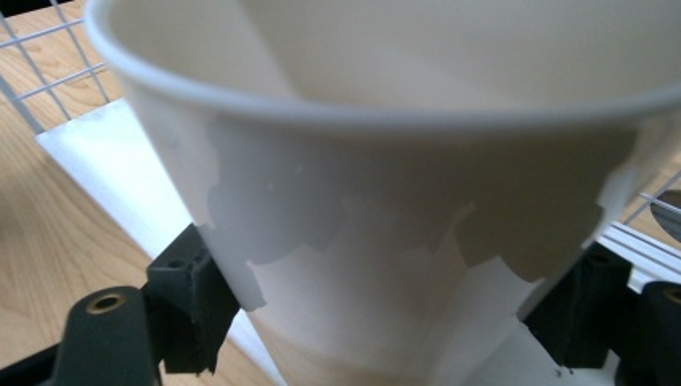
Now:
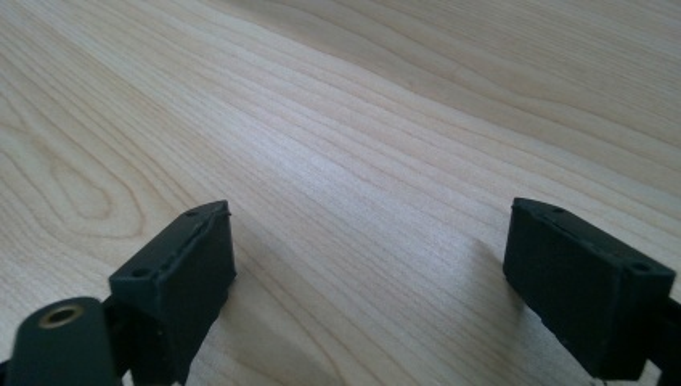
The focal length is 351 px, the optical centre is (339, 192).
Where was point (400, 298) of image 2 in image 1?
out of view
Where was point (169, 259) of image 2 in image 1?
on the gripper
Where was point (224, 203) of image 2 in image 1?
on the gripper
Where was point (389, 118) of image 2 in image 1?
out of view
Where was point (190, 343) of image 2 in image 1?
on the gripper
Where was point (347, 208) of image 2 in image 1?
out of view
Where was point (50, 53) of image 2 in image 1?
out of view
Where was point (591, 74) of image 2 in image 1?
out of view
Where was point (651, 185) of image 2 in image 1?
out of view
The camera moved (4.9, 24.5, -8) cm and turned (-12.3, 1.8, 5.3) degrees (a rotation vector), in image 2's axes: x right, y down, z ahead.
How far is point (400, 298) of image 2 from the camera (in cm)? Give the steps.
In image 1: out of view, so can't triangulate
Depth ≈ 9.8 cm
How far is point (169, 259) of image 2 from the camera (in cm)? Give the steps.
In image 1: it moves with the camera, so can't triangulate
Depth ≈ 6.1 cm
